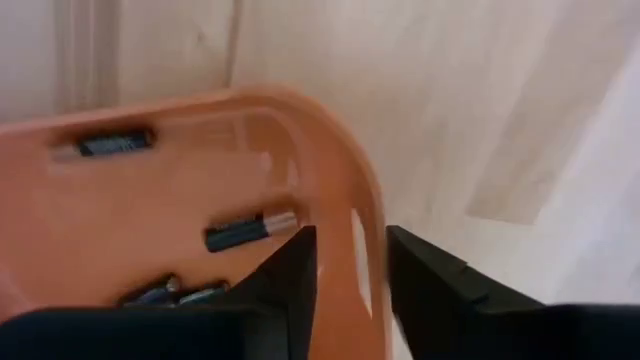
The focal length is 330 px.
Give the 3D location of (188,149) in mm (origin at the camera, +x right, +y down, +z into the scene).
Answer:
(-59, -14, 143)

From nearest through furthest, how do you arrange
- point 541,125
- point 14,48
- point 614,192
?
point 14,48 → point 541,125 → point 614,192

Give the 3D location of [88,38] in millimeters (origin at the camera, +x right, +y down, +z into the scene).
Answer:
(-94, -58, 129)

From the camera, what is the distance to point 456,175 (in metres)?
0.174

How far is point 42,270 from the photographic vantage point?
15.3cm

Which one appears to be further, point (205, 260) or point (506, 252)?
point (506, 252)

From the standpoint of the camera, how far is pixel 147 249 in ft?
0.515

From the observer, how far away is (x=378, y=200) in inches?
6.65

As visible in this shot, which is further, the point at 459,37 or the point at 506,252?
the point at 506,252

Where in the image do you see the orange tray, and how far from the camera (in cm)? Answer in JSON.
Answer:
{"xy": [121, 214], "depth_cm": 14.9}

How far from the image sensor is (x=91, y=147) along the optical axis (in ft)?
0.442

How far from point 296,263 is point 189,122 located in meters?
0.094

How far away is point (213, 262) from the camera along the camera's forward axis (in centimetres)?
16.6

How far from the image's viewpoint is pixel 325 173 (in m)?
0.158

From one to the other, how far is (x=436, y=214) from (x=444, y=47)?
3.44 inches

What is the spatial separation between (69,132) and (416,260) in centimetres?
14.8

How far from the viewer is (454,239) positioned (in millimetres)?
191

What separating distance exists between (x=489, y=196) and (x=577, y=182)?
0.053 meters
